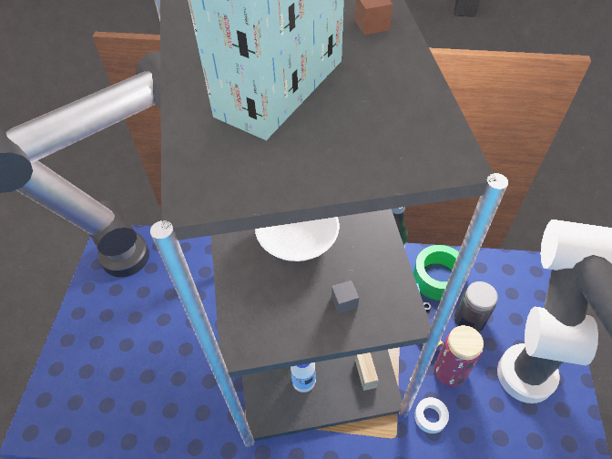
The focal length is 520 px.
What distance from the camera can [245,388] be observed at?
0.969m

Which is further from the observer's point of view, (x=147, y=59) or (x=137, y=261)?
(x=137, y=261)

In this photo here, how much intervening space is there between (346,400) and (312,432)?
82 mm

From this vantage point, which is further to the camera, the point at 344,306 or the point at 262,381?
the point at 262,381

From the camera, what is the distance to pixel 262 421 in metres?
0.933

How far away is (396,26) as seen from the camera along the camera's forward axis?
22.81 inches

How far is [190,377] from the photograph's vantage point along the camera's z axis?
1.003 meters

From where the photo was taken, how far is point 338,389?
3.160ft

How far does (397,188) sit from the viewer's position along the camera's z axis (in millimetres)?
439

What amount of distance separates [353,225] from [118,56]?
2.490ft

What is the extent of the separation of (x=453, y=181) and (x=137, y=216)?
174.0cm

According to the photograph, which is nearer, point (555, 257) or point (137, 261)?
point (555, 257)

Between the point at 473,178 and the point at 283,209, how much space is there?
6.48 inches

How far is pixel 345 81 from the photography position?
524 mm

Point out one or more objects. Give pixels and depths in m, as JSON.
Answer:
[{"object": "bottle", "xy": [303, 377], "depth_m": 0.902}, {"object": "block", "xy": [373, 15], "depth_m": 0.556}]

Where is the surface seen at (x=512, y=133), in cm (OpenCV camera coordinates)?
(50.9, -23.7, 127.6)

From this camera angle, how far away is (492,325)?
1.050 m

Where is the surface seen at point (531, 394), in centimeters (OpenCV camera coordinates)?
(40.6, 29.7, 93.0)
